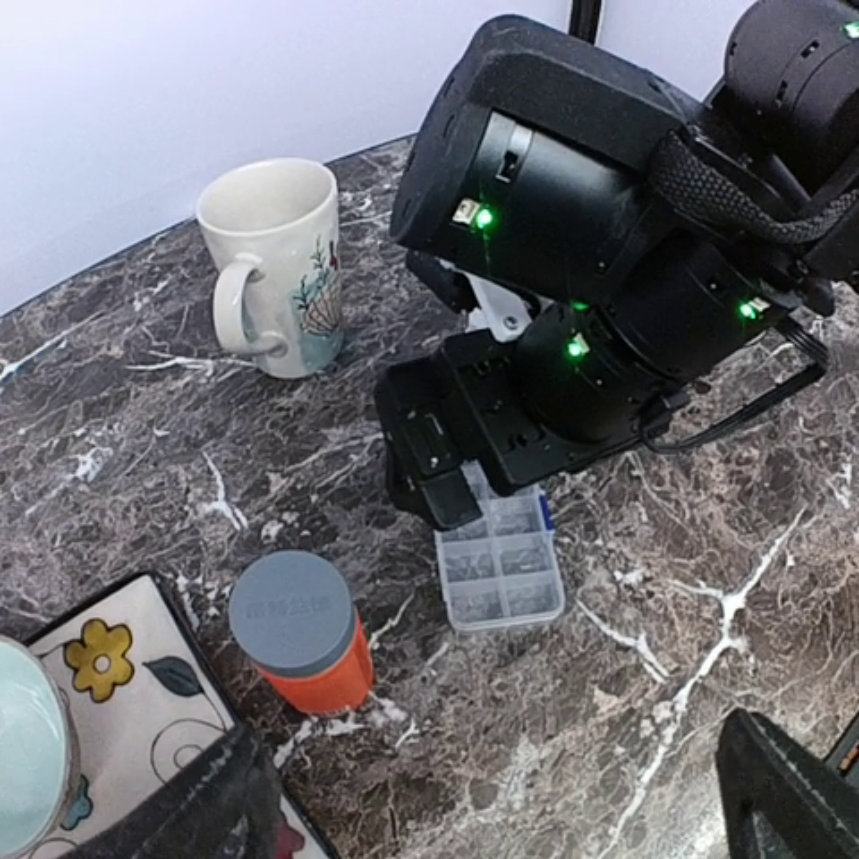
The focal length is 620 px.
Suppose a haze effect is added that grows stronger toward the bottom of the picture; which of the cream mug or the grey cap located at (292, 607) looks hazier?
The grey cap.
Printing this photo line by line beginning at the top, would the grey cap located at (292, 607) start printing earlier than the cream mug?
No.
